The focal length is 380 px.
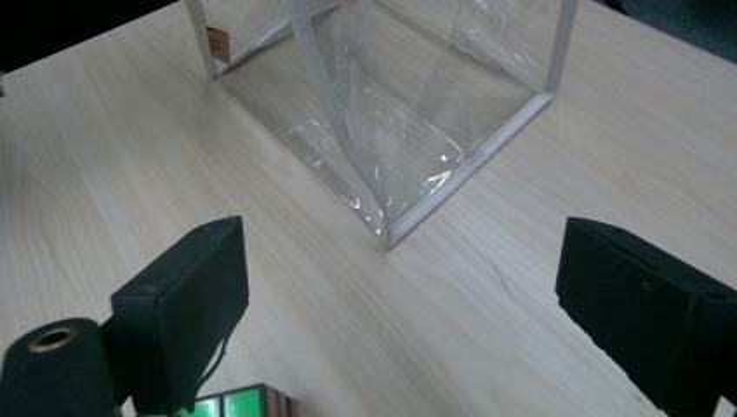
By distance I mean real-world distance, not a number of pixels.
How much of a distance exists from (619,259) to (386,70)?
1.014ft

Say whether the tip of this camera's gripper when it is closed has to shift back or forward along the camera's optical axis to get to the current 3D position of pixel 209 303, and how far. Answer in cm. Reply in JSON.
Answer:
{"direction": "back", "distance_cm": 3.7}

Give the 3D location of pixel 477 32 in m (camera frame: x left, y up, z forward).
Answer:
(-0.108, 0.174, 0.372)

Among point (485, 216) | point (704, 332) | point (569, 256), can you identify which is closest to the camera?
point (704, 332)

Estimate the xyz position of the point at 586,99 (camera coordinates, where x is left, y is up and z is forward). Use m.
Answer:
(-0.185, 0.091, 0.317)

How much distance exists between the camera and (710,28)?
1.324 meters

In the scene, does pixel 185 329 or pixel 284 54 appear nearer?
pixel 185 329

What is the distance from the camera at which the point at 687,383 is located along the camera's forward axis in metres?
0.063

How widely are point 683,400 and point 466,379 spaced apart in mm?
160

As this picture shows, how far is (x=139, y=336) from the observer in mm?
61

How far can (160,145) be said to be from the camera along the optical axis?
0.318 m

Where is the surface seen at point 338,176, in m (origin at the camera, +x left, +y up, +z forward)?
(0.023, 0.024, 0.288)

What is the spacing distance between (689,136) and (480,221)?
185 millimetres

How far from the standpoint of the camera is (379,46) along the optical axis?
36.8 centimetres

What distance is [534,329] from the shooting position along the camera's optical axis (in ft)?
0.728

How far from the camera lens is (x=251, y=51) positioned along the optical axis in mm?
376

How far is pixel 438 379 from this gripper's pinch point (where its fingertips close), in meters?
0.137

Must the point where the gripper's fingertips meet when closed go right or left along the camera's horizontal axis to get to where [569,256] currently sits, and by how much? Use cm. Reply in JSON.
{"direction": "right", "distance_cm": 4.0}

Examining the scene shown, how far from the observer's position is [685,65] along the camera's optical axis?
1.091 feet

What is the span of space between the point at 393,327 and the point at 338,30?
303mm

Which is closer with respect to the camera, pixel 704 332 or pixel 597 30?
pixel 704 332

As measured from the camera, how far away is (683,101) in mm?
310

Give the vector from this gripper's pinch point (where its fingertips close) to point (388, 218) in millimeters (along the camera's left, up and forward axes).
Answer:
(-4, 0, 129)

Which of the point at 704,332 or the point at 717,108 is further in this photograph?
the point at 717,108

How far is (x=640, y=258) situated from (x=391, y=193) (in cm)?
20.8

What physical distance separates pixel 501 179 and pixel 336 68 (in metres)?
0.185

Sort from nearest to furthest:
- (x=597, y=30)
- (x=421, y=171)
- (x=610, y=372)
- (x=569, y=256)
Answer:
(x=569, y=256), (x=610, y=372), (x=421, y=171), (x=597, y=30)
